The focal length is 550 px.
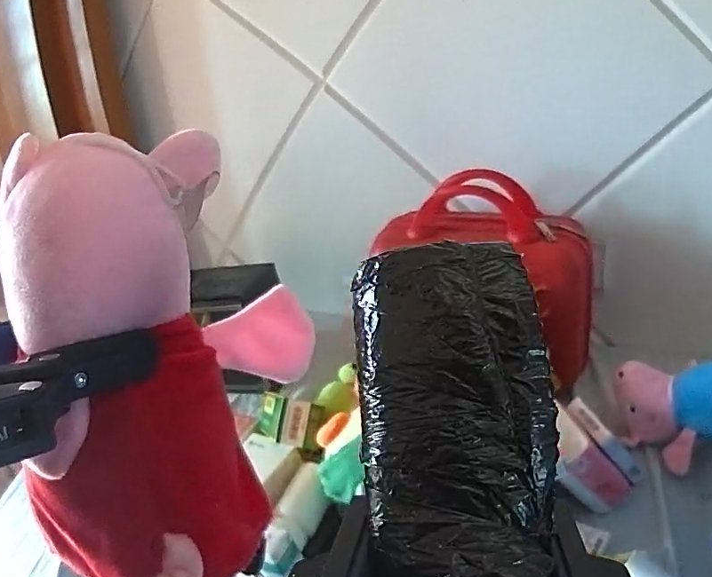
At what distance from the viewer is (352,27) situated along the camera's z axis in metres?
0.735

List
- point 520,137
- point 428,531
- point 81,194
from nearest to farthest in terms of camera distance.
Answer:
point 428,531, point 81,194, point 520,137

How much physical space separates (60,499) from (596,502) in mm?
510

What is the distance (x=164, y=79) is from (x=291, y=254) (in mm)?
419

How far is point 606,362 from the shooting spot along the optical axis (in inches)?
29.17

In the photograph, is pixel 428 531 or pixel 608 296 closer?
pixel 428 531

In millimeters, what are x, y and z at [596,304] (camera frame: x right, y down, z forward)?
(354, 17, 767)

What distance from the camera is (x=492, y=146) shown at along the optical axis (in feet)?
2.413

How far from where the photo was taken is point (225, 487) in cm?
22.4

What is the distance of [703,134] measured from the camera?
1.945ft

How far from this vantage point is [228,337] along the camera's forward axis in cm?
25.9

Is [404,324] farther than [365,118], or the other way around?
[365,118]

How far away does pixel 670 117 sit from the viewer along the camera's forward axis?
1.990ft

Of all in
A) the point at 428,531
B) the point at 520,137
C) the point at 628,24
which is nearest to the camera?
the point at 428,531

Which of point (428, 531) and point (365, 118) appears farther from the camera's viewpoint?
point (365, 118)

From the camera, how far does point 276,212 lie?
962 mm

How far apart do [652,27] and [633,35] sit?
0.027 m

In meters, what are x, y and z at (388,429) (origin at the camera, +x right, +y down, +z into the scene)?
(0.006, 0.027, 0.105)

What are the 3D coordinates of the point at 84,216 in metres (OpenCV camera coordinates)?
(-0.106, -0.031, 0.195)

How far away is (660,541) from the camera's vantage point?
18.24 inches

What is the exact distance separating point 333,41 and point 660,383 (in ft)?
2.121

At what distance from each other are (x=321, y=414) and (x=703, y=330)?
1.844ft

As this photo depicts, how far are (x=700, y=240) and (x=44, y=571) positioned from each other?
0.995 meters
